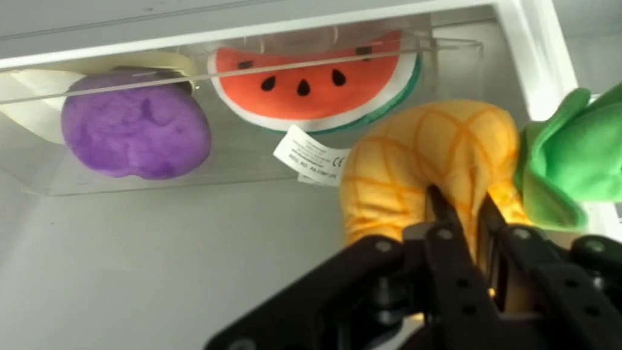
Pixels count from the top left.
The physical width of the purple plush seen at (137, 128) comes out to 5cm.
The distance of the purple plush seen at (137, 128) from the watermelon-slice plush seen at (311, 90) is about 10cm.
